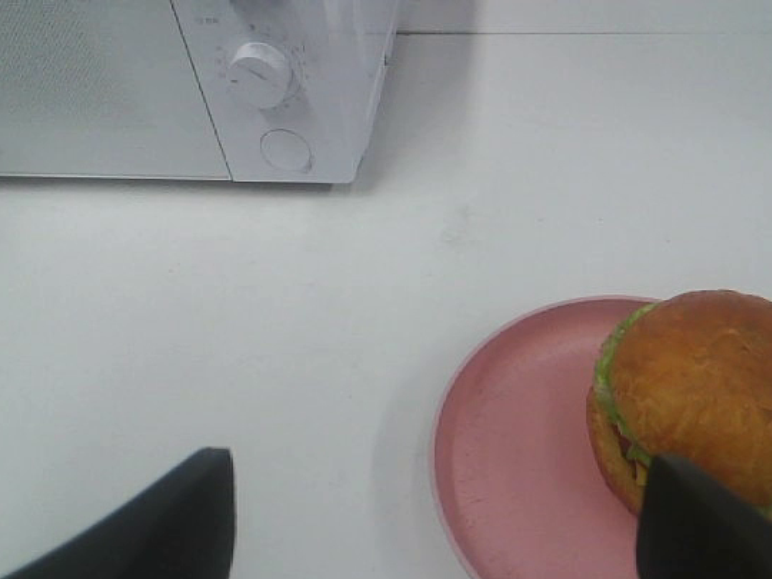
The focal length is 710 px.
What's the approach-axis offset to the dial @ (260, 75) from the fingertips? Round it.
approx. 14 in
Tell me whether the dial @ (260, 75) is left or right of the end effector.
left
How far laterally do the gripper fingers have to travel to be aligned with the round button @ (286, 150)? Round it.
left by 4 in
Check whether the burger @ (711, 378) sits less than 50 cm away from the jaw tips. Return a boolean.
true
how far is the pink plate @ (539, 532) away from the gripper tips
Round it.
approx. 10 in
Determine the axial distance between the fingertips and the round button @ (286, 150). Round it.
approx. 16 in
